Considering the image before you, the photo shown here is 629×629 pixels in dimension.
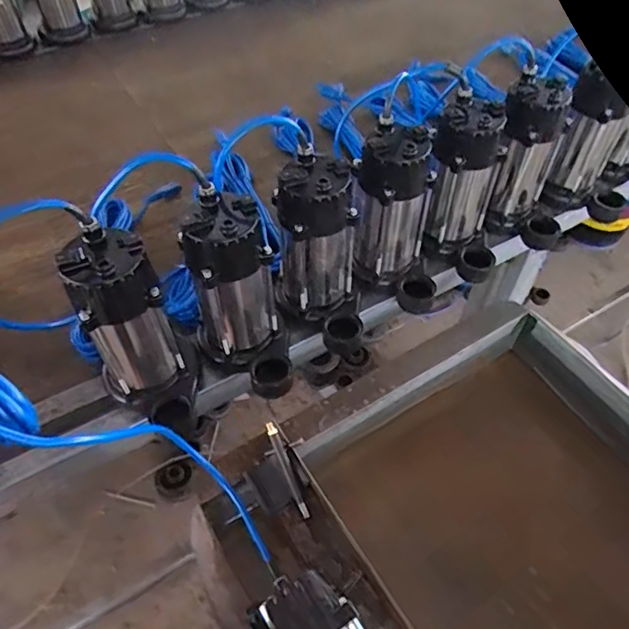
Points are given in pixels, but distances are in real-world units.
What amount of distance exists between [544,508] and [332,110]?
84.4 centimetres

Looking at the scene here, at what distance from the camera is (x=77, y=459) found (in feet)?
2.155

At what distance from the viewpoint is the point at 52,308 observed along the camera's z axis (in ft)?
2.777

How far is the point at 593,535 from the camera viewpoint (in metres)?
0.735

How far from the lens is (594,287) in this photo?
185.5 centimetres

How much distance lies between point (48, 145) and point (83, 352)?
2.178ft

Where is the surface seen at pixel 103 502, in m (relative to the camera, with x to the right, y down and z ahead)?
(-0.552, 0.492, 1.396)

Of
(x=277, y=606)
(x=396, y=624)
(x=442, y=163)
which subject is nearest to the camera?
(x=277, y=606)

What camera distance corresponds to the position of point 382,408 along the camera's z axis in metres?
0.740

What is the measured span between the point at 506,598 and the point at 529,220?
58.8 cm

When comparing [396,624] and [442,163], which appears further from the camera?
[442,163]

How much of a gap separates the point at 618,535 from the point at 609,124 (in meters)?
0.626

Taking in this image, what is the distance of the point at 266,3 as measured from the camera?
5.281ft

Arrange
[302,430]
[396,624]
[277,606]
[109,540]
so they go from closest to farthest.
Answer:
[277,606]
[396,624]
[302,430]
[109,540]

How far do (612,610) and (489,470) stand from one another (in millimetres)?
227

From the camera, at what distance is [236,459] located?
2.271ft

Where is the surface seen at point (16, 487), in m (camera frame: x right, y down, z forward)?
(-0.363, 0.210, 0.648)

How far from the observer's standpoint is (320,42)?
123.8 cm

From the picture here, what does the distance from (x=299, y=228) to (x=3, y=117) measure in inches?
36.03

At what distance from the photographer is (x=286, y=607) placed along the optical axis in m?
0.481

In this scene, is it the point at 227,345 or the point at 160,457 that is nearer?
the point at 227,345

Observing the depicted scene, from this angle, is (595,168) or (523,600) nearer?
(523,600)

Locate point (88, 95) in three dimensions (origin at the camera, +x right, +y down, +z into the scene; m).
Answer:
(-0.519, -0.504, 1.225)
